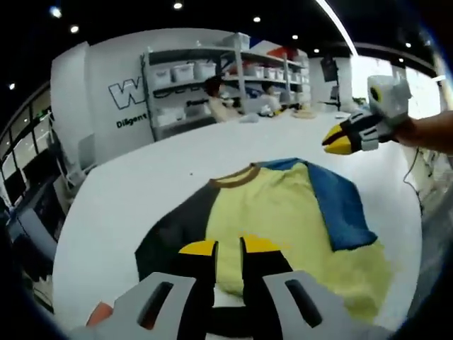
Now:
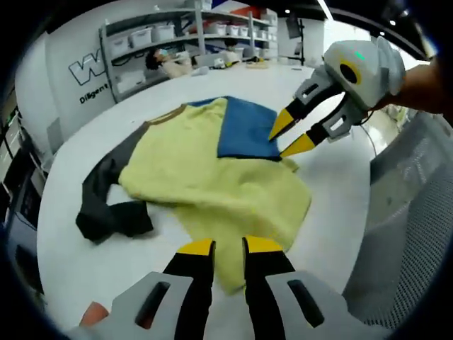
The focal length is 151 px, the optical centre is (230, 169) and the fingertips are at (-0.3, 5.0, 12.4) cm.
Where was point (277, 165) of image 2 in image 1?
[372, 248]
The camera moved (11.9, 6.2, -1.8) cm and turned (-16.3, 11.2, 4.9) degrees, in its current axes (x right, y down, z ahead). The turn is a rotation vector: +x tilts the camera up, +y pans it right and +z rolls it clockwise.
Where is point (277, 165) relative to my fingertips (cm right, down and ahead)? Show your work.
In image 1: (372, 248)
Lens distortion: too large to triangulate
Estimated depth ≈ 19.2 cm
Right of the camera ≈ 6.2 cm
Down from the camera ≈ -0.6 cm
From the fingertips = (right, down, depth) - fingertips = (6.2, -0.6, 19.2) - (-0.3, 5.0, 12.4) = (6.5, -5.6, 6.8) cm
Is that point where the fingertips would close? no
